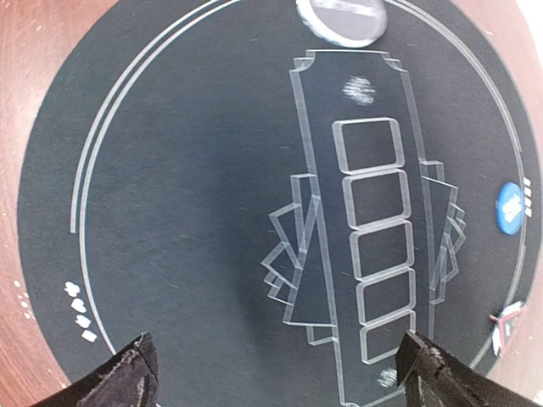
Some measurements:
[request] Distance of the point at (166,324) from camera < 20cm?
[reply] Yes.
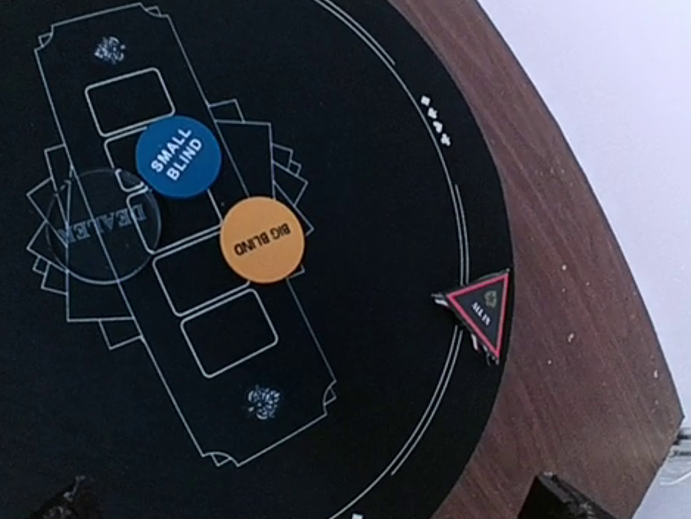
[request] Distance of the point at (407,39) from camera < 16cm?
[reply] No.
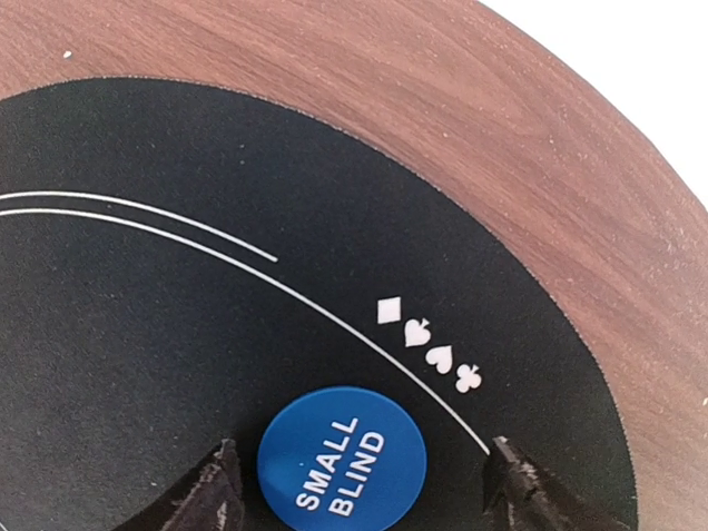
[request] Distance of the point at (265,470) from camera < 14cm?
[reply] Yes.
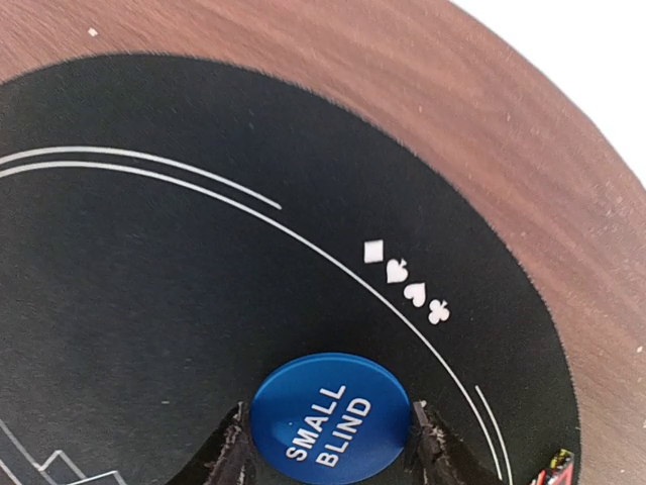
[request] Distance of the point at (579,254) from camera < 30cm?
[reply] Yes.
